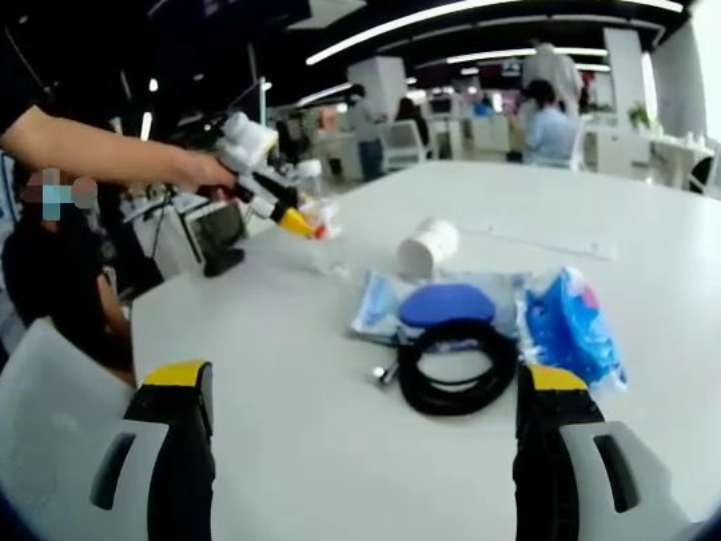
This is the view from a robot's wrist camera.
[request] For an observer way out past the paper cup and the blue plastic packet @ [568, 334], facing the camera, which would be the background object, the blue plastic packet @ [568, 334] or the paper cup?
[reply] The blue plastic packet.
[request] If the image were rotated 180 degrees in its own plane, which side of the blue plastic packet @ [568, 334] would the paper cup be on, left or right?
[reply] Right.
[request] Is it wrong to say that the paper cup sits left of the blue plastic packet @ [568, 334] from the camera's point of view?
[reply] No.
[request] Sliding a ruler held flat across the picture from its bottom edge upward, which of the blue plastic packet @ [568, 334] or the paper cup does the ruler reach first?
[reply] The blue plastic packet.
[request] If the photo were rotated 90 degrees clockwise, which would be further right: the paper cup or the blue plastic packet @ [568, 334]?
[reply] The paper cup.
